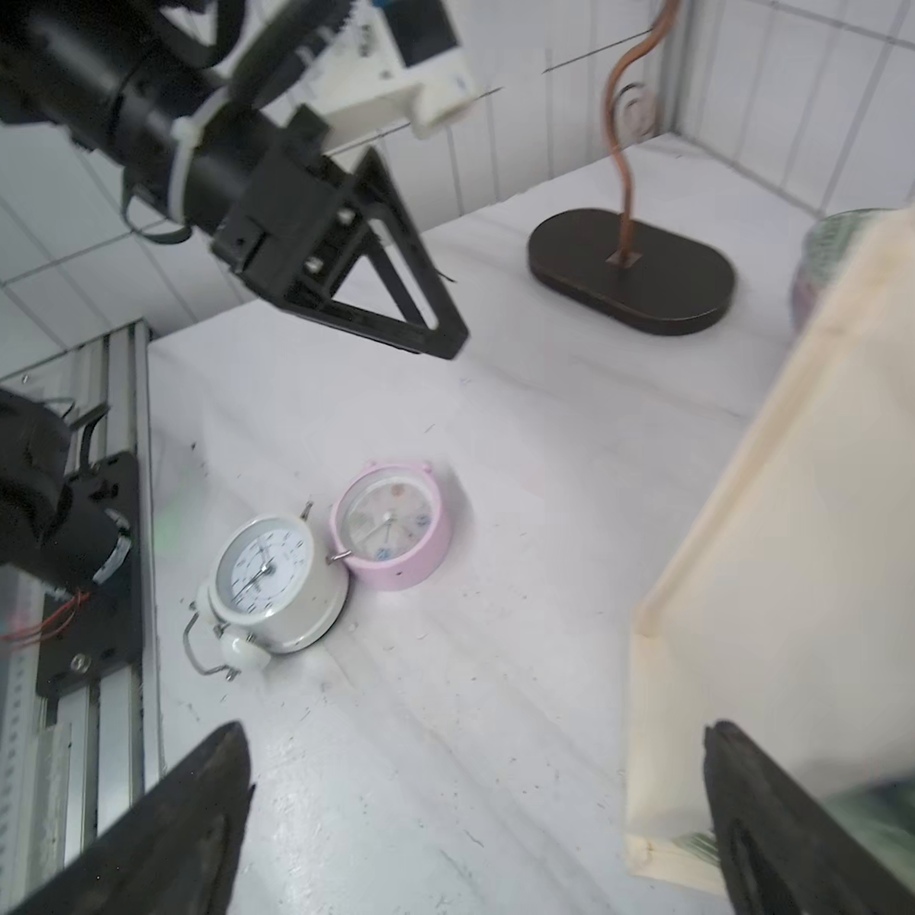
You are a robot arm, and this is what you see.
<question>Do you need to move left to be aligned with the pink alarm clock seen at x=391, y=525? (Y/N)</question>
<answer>Y.</answer>
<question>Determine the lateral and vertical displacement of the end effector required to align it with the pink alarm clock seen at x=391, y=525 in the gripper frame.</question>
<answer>6.7 cm left, 12.2 cm down.</answer>
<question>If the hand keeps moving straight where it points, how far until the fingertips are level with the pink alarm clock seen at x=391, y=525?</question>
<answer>Approx. 25.2 cm.</answer>
